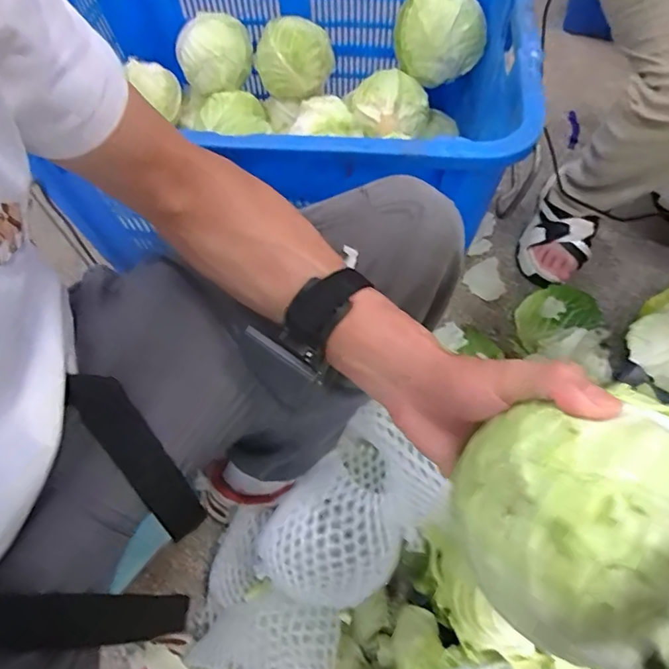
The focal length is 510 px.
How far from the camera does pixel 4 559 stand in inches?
13.20

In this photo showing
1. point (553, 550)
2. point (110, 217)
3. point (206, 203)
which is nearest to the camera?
point (553, 550)

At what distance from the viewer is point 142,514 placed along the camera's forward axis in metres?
0.383

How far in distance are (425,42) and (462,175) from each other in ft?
1.073

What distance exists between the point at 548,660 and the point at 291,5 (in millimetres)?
989

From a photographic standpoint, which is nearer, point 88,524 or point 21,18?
point 21,18

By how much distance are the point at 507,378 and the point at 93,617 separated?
31.0cm

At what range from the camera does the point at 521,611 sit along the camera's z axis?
0.243 metres

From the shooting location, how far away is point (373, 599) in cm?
61.9

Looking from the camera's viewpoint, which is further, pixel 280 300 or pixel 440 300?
pixel 440 300

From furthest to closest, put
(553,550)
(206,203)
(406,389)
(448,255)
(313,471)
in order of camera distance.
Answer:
1. (313,471)
2. (448,255)
3. (206,203)
4. (406,389)
5. (553,550)

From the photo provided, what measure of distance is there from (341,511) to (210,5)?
0.849 metres

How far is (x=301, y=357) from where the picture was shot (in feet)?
1.164

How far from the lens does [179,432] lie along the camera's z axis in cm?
41.6

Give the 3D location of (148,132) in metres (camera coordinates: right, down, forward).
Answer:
(-0.122, -0.132, 0.334)

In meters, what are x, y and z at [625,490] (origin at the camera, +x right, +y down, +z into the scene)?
(0.123, 0.066, 0.216)

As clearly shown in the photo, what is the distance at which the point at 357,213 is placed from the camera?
40.9 cm

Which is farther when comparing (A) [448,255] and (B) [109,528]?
(A) [448,255]

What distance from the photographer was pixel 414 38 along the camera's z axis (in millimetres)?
761

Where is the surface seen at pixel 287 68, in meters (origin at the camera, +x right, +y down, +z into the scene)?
(-0.075, -0.429, 0.823)

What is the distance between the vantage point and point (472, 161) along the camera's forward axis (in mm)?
538

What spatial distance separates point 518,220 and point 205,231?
0.732 metres

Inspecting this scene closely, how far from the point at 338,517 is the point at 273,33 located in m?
0.752
